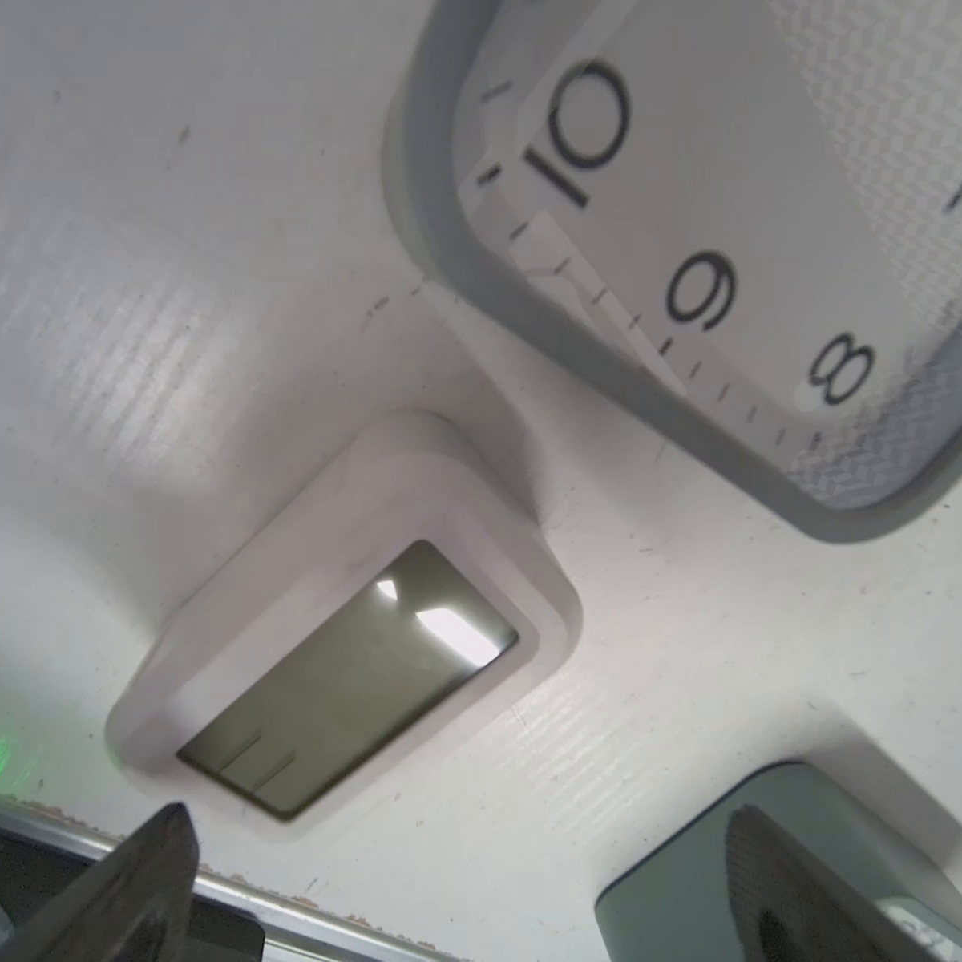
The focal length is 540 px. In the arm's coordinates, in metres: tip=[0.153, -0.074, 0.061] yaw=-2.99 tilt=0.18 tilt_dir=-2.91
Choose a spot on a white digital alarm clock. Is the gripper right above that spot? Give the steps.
White digital alarm clock: at (344, 658)
Spot straight below the gripper: (399, 717)
Offset right in the image ~ -0.010 m
Offset up in the image ~ 0.016 m
Image right, in the arm's axes = (cos(yaw), sin(yaw)) = (cos(-2.99), sin(-2.99)) = (-0.989, -0.151)
Image up, in the arm's axes = (-sin(yaw), cos(yaw)) = (0.151, -0.989)
Move = offset right * image right + offset up * image up = -0.010 * (-0.989, -0.151) + 0.016 * (0.151, -0.989) = (0.012, -0.014) m
New position = tip + move = (0.153, -0.074) + (0.012, -0.014) = (0.165, -0.088) m
Distance to move = sqrt(0.012**2 + (-0.014)**2) = 0.018 m
Lined up (within 0.02 m)? 0.018 < 0.02, so yes
